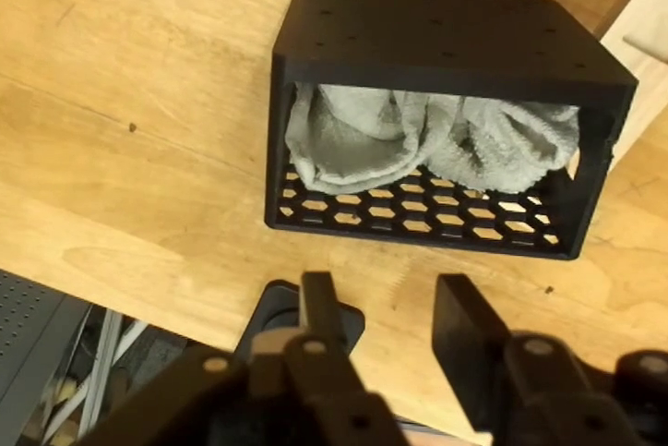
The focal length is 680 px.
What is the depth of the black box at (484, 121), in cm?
25.3
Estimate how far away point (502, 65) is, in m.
0.253
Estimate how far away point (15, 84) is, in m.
0.425
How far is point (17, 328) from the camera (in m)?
1.216
